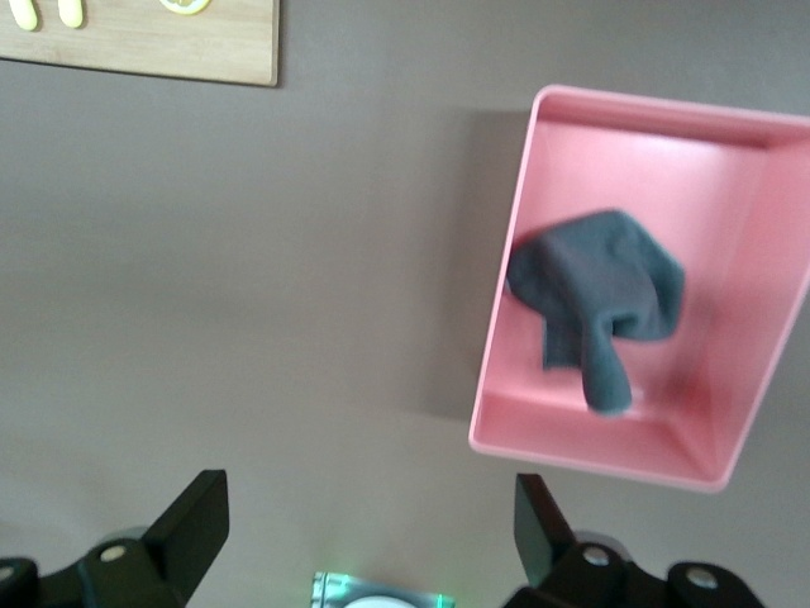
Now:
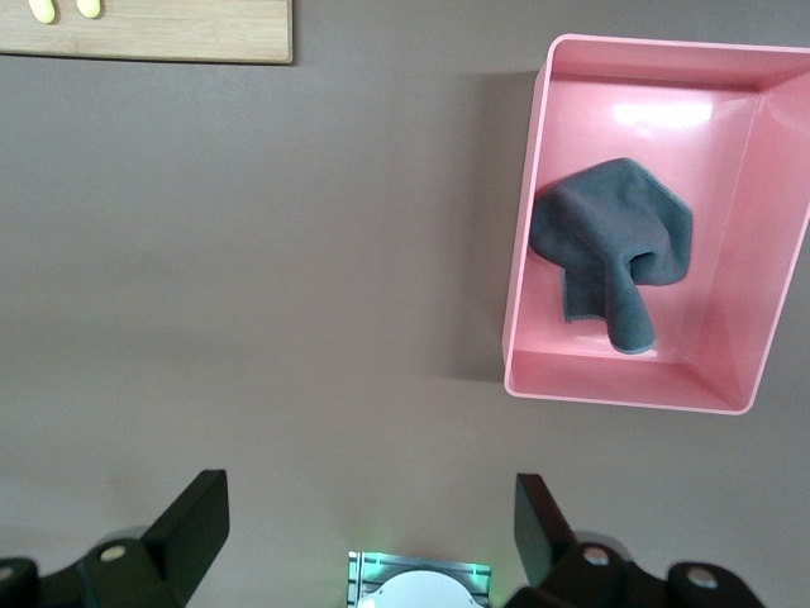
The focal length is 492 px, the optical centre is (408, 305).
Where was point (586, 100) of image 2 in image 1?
[581, 146]
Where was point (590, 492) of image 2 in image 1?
hidden
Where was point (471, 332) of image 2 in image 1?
[447, 371]
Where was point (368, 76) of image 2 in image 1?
[354, 104]
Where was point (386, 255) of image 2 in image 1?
[364, 287]
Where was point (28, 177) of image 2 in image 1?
[9, 182]
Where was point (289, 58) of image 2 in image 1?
[273, 82]
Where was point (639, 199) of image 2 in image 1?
[629, 253]
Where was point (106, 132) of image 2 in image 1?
[88, 143]
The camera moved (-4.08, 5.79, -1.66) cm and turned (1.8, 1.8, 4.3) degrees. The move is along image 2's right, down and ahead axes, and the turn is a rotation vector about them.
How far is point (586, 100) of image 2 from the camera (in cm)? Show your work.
Same point in image 1: (581, 146)
Lens distortion: small
Corrected for the turn = (581, 146) rotated by (-1.8, -1.8, -4.3) degrees = (551, 153)
Parallax in y = 153 - 100 = 53 px
Pixels from centre = 153 - 305 = -152 px
Depth = (focal length × move down - pixels from centre × move ahead) / parallax = (492 × 5.79 - (-152) × (-1.66)) / 53 = (2848.68 - 252.32) / 53 = 2596.36 / 53 = 49.0 cm
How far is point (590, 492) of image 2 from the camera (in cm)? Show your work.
Same point in image 1: hidden, so can't triangulate
Estimated depth ≈ 62.1 cm
